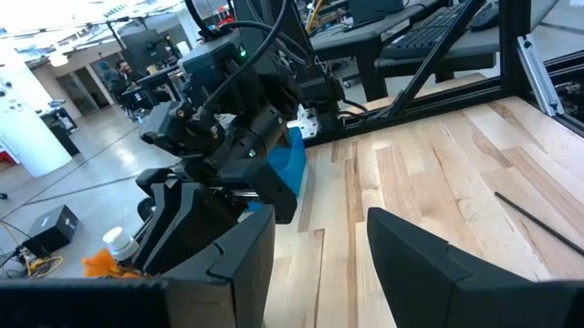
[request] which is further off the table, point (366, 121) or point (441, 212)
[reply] point (366, 121)
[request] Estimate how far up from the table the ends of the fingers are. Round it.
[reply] roughly 8 inches
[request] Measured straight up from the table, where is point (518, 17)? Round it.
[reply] roughly 5 inches
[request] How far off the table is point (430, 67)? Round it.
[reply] roughly 4 inches
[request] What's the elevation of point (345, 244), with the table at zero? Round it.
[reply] roughly 0 inches
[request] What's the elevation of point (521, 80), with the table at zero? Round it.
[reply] roughly 1 inch
